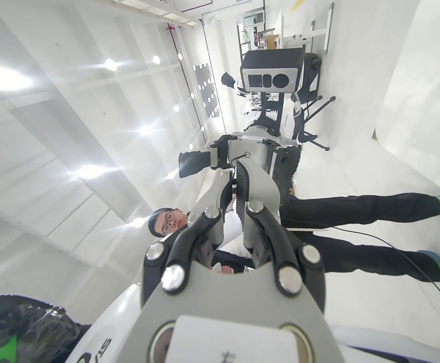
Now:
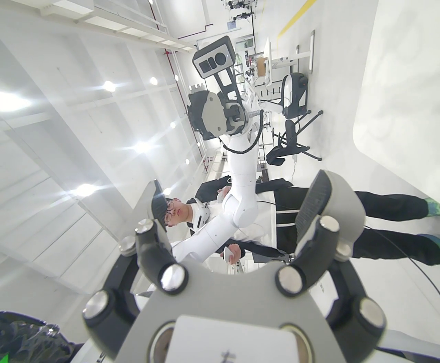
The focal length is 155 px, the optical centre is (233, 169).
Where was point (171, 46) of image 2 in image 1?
[174, 20]
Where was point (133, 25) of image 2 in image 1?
out of view
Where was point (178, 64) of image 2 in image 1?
[182, 41]
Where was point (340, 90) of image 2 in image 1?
[356, 75]
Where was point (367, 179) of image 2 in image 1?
[376, 172]
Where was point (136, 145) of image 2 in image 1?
[139, 128]
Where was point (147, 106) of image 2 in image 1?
[150, 87]
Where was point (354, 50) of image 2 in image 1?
[378, 28]
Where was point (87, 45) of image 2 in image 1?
[86, 18]
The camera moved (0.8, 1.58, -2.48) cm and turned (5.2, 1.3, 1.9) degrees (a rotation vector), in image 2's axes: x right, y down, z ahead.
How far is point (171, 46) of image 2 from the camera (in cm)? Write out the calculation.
Same point in image 1: (174, 20)
Lens distortion: small
With the camera's turn undone = (174, 20) rotated by (-5.2, -1.3, -1.9) degrees = (170, 46)
Shift in x = 170 - 171 = -1 px, too small to triangulate
Estimated depth: about 528.5 cm
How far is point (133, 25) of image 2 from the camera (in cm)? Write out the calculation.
Same point in image 1: out of view, so can't triangulate
Estimated depth: about 370.6 cm
